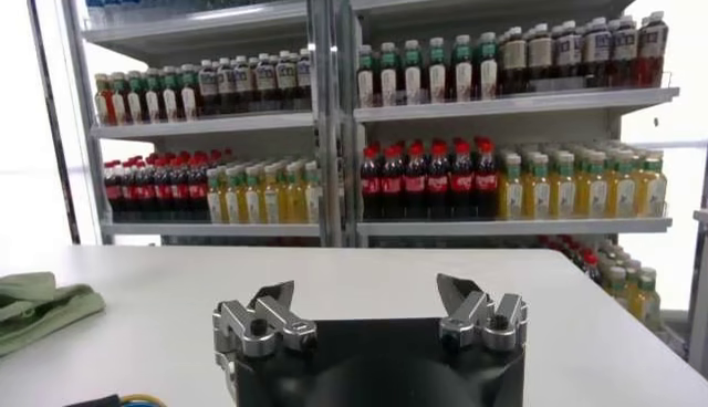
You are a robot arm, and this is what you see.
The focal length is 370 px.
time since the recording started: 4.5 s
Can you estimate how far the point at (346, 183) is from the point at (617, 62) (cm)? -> 82.4 cm
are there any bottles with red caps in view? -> yes, there are
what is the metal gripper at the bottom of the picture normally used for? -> grabbing and holding things
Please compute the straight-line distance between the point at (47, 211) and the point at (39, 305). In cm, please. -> 226.9 cm
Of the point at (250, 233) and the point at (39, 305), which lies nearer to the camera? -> The point at (39, 305)
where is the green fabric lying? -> the green fabric is on the white table, over at the left side.
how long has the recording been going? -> 4.5 seconds
